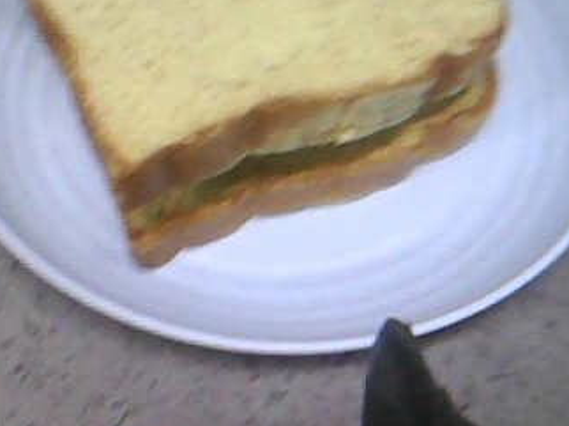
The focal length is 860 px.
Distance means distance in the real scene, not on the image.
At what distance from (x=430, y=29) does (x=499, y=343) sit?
97 millimetres

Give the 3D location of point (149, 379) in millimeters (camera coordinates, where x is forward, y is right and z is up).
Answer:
(259, -41, -50)

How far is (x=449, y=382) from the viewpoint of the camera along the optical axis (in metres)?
0.264

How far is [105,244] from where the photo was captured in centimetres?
27.5

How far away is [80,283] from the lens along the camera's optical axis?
0.246 metres

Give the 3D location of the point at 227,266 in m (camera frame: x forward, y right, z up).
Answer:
(0.277, -0.018, -0.017)

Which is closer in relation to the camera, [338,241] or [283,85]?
[283,85]

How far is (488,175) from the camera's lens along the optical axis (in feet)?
0.972

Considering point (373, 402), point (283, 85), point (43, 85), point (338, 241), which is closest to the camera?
point (373, 402)

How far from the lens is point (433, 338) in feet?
0.891

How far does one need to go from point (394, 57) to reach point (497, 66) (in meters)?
0.076

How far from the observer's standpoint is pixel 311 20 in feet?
0.853

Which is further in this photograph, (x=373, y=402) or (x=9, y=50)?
(x=9, y=50)

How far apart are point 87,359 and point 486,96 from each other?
153mm

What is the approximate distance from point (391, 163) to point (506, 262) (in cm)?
4.6

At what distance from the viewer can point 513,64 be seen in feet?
1.039

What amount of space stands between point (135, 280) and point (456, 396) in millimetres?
103

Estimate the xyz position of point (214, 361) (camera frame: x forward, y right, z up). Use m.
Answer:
(0.263, -0.021, -0.046)

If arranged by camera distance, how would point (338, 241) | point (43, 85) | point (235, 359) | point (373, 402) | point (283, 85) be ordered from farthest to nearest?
point (43, 85), point (338, 241), point (235, 359), point (283, 85), point (373, 402)

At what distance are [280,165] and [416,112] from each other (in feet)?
0.152

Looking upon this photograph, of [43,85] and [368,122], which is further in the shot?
[43,85]

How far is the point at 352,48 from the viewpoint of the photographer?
0.255m

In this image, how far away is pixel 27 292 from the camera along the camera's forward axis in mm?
272
